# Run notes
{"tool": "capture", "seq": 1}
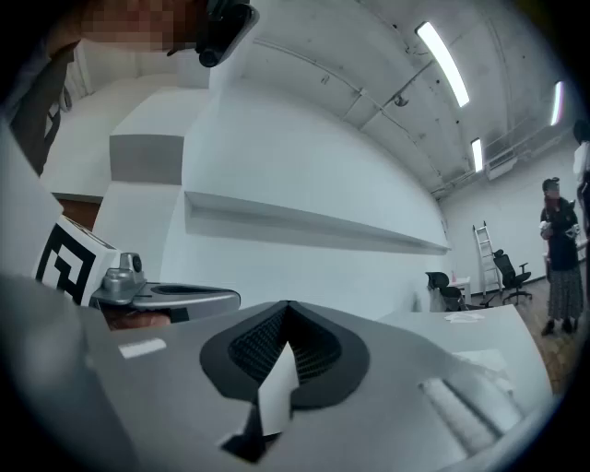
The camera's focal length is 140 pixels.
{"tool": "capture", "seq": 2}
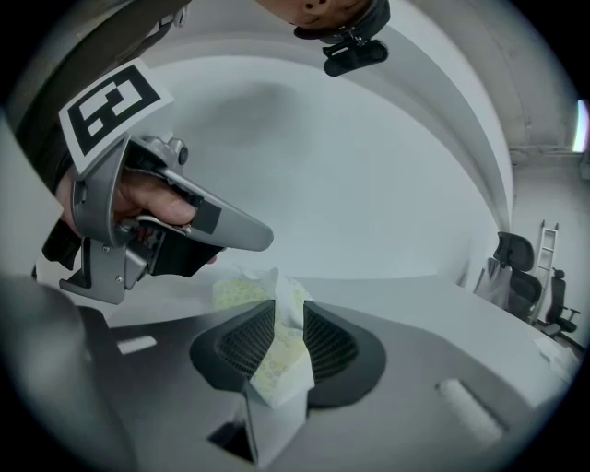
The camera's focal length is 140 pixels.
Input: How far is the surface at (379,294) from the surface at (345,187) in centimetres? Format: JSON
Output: {"estimate_cm": 29.1}
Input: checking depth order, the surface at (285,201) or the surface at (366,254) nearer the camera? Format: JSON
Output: {"estimate": "surface at (285,201)"}
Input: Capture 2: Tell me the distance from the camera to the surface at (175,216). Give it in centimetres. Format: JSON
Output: {"estimate_cm": 7.1}
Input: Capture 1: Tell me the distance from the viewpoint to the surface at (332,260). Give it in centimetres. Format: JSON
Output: {"estimate_cm": 91.8}
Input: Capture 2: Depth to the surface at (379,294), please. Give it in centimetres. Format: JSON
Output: {"estimate_cm": 31.3}
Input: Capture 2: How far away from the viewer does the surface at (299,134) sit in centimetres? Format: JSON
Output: {"estimate_cm": 27.9}
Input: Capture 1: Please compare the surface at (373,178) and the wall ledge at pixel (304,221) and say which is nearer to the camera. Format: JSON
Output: {"estimate": "wall ledge at pixel (304,221)"}
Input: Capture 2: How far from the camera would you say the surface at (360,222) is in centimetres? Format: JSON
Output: {"estimate_cm": 35.0}
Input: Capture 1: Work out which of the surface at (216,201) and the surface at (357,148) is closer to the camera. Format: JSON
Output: {"estimate": "surface at (216,201)"}
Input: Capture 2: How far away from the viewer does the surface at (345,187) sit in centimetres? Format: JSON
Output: {"estimate_cm": 32.2}
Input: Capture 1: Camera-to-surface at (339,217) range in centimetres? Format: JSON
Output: {"estimate_cm": 83.2}
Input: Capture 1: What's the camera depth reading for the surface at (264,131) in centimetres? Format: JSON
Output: {"estimate_cm": 81.9}
